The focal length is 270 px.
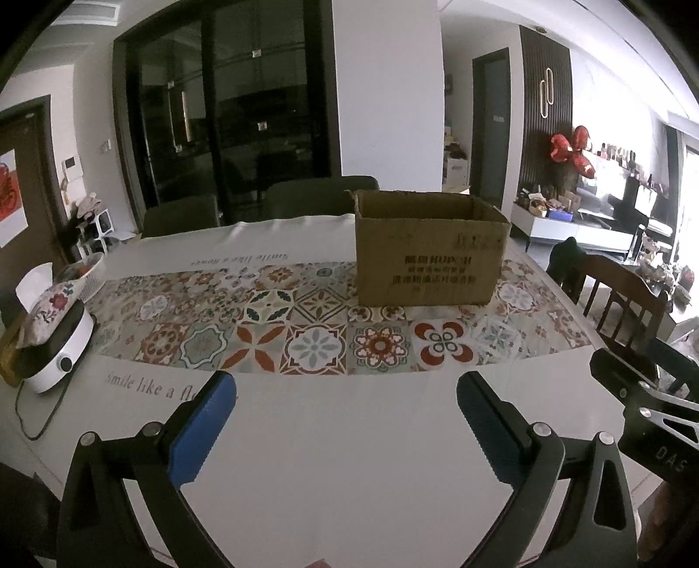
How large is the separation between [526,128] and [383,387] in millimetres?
2688

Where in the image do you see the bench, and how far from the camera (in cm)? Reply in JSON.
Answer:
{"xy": [349, 458], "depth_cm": 23.4}

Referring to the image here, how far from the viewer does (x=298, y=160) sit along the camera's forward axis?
1.430m

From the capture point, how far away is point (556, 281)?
20.01 inches

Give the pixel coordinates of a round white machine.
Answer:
[60,349]

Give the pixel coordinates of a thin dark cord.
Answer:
(52, 414)

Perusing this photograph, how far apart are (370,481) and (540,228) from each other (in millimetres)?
2494

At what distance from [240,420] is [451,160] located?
12.255 ft

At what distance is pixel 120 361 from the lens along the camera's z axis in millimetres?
334

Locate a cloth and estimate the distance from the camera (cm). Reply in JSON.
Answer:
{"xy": [271, 315], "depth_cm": 42.2}

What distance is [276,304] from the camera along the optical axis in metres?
0.445

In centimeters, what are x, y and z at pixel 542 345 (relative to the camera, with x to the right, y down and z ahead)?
(30.2, 7.4, 32.9)

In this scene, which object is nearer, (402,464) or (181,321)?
(402,464)

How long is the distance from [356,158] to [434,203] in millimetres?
1076

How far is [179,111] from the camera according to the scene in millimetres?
1183

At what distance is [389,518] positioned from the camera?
0.587ft

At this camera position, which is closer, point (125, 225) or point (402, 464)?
point (402, 464)

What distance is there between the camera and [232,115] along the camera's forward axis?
4.066ft

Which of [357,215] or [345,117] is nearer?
[357,215]

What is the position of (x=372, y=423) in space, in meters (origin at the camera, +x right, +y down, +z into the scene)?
(0.028, 0.136, 0.267)

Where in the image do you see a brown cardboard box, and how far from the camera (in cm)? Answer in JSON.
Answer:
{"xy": [430, 249], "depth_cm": 35.6}

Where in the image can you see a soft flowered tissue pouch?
(50, 308)

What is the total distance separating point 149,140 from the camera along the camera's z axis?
1.274 meters
